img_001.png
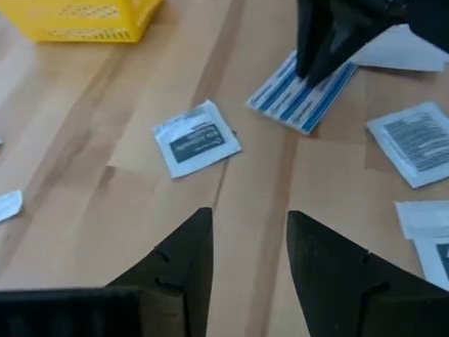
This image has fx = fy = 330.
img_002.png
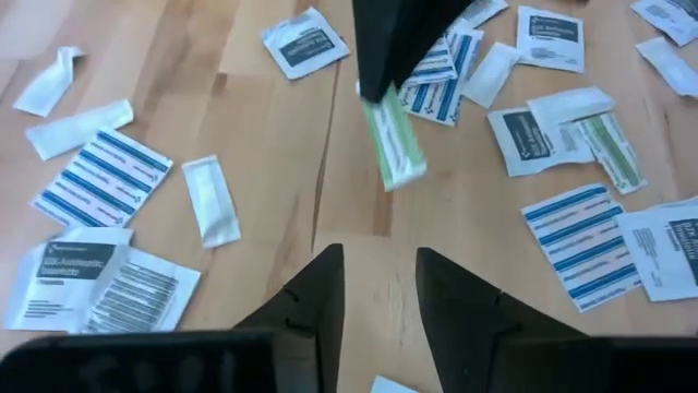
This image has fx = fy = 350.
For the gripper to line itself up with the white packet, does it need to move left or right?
left

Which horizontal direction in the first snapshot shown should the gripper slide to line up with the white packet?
right

